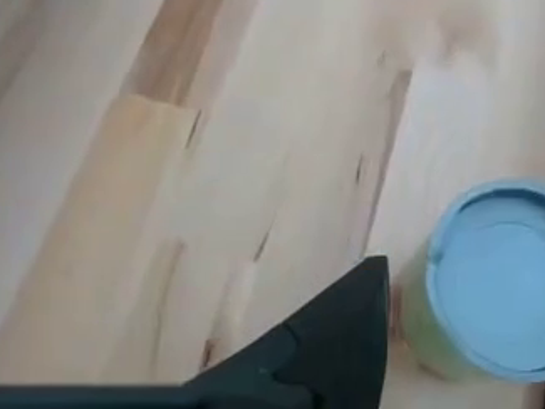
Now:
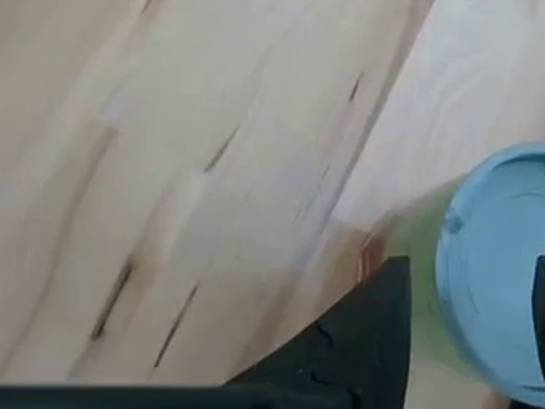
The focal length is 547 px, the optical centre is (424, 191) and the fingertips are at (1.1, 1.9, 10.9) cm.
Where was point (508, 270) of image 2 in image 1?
[491, 286]
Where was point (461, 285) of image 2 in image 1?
[454, 304]
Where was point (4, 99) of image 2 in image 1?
[99, 237]
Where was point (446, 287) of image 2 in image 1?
[442, 307]
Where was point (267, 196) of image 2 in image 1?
[306, 270]
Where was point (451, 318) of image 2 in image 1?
[449, 334]
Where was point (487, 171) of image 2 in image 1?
[456, 211]
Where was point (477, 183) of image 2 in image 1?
[449, 221]
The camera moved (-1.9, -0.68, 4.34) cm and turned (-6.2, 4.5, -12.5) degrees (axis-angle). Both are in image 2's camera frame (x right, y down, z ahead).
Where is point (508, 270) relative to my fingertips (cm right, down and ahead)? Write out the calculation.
Same point in image 1: (491, 286)
Lens distortion: small
With the camera's turn undone = (491, 286) rotated by (6.2, -4.5, 12.5) degrees = (432, 233)
Disparity in x = 432 − 508 = -76 px
Pixels from centre = 432 − 424 = 8 px
Depth = (focal length × move right − pixels from centre × move ahead) / disparity = (547 × (-1.9) − 8 × 4.34) / (-76) = (-1039.3 − 34.72) / (-76) = -1074.02 / (-76) = 14.1 cm
Right of the camera = (x − centre x) × depth / focal length = (508 − 424) × 14.1 / 547 = 2.2 cm
Down from the camera = (y − centre y) × depth / focal length = (270 − 191) × 14.1 / 547 = 2.0 cm
From the fingertips = (right, down, depth) − fingertips = (2.2, 2.0, 14.1) − (1.1, 1.9, 10.9) = (1.1, 0.1, 3.2) cm
Would the fingertips close on that exact spot? no
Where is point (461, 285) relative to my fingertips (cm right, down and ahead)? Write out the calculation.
Same point in image 1: (454, 304)
Lens distortion: small
With the camera's turn undone = (454, 304) rotated by (6.2, -4.5, 12.5) degrees = (393, 243)
Disparity in x = 393 − 461 = -68 px
Pixels from centre = 393 − 424 = -31 px
Depth = (focal length × move right − pixels from centre × move ahead) / disparity = (547 × (-1.9) − (-31) × 4.34) / (-68) = (-1039.3 − (-134.54)) / (-68) = -904.76 / (-68) = 13.3 cm
Right of the camera = (x − centre x) × depth / focal length = (461 − 424) × 13.3 / 547 = 0.9 cm
Down from the camera = (y − centre y) × depth / focal length = (285 − 191) × 13.3 / 547 = 2.3 cm
From the fingertips = (right, down, depth) − fingertips = (0.9, 2.3, 13.3) − (1.1, 1.9, 10.9) = (-0.2, 0.4, 2.4) cm
Would the fingertips close on that exact spot? no
